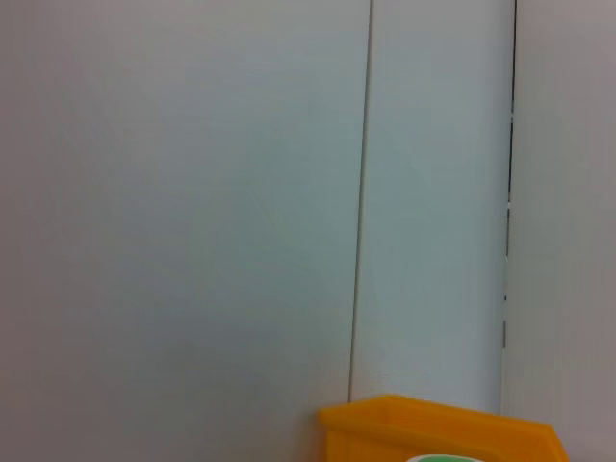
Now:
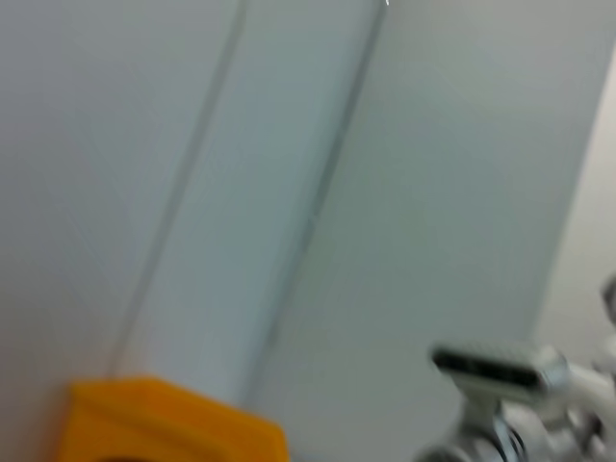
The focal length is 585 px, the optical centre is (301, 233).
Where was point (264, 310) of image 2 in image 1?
[485, 306]
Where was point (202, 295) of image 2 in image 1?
[416, 302]
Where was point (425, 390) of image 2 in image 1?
out of view
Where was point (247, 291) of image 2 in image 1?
[462, 289]
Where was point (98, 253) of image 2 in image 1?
[307, 277]
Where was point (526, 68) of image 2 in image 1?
out of view
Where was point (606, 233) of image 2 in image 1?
out of view
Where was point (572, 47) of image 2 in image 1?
out of view
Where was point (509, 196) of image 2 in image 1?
out of view
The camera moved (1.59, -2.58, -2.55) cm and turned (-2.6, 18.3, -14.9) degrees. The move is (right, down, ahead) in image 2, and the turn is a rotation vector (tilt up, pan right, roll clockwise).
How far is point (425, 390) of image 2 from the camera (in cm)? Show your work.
Same point in image 1: out of view, so can't triangulate
Depth ~ 90.8 cm
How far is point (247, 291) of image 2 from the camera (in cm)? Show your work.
Same point in image 1: (462, 289)
Lens distortion: small
Without the rotation = (462, 289) rotated by (2.6, -18.3, 14.9) degrees = (257, 275)
Parallax in y = 275 - 291 = -16 px
Pixels from centre = 275 - 233 = 42 px
Depth = (focal length * move down - pixels from centre * move ahead) / parallax = (585 * (-2.58) - 42 * (-2.55)) / (-16) = (-1509.3 - (-107.1)) / (-16) = -1402.2 / (-16) = 87.6 cm
